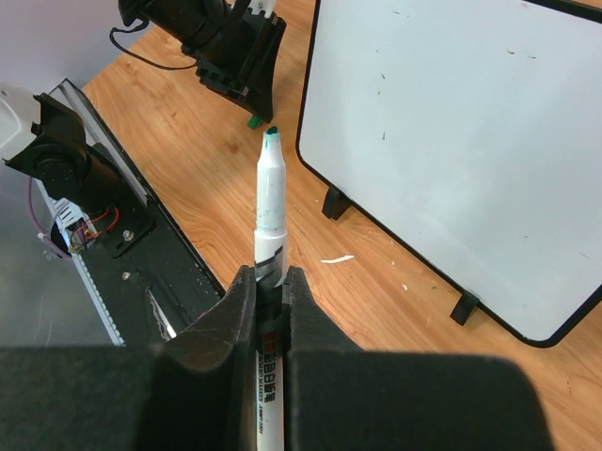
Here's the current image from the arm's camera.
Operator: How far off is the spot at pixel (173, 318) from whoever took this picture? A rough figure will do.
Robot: It's roughly 44 centimeters from the lens.
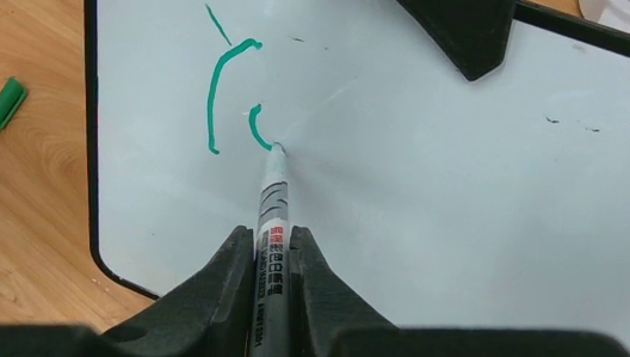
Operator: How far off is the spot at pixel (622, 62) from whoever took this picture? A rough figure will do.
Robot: It's roughly 15 centimeters from the lens.
